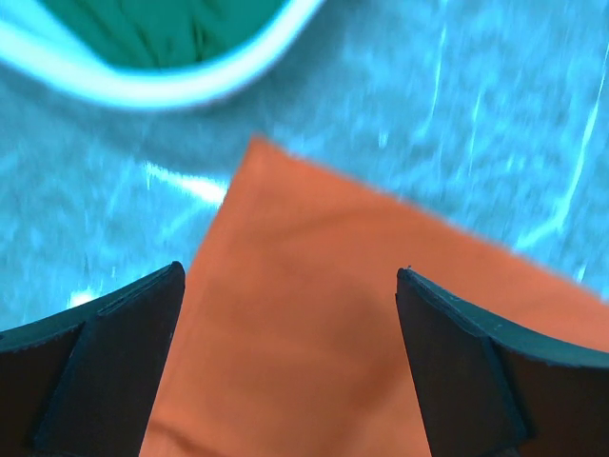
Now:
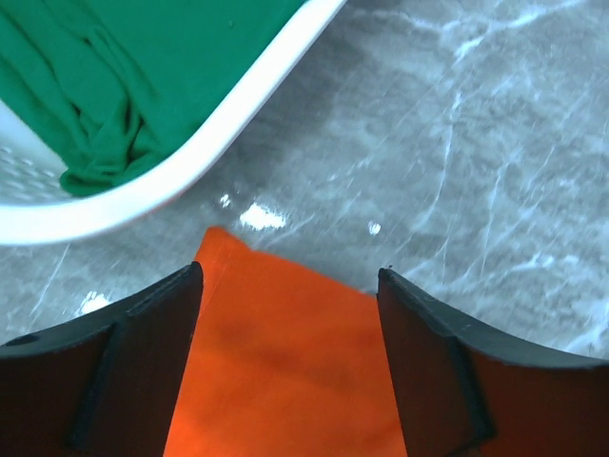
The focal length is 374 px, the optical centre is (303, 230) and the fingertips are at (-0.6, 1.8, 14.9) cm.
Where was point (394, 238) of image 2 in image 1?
[399, 145]
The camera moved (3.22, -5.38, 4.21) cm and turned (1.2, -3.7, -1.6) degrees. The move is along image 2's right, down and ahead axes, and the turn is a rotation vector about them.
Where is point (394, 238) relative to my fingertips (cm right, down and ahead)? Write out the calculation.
In image 1: (399, 145)
Lens distortion: small
Without the rotation = (399, 145) rotated by (-1.2, 3.7, 1.6) degrees = (427, 155)
Disparity in y = 155 - 238 = -83 px
Pixels from centre = 155 - 230 = -75 px
Depth = (focal length · move down - pixels from centre · move ahead) / disparity = (374 · (-5.38) - (-75) · 4.21) / (-83) = (-2012.12 - (-315.75)) / (-83) = -1696.37 / (-83) = 20.4 cm
Right of the camera = (x - centre x) · depth / focal length = (394 - 303) · 20.4 / 374 = 5.0 cm
Down from the camera = (y - centre y) · depth / focal length = (238 - 230) · 20.4 / 374 = 0.4 cm
From the fingertips = (right, down, depth) - fingertips = (5.0, 0.4, 20.4) - (-0.6, 1.8, 14.9) = (5.6, -1.4, 5.5) cm
Between the fingers? no
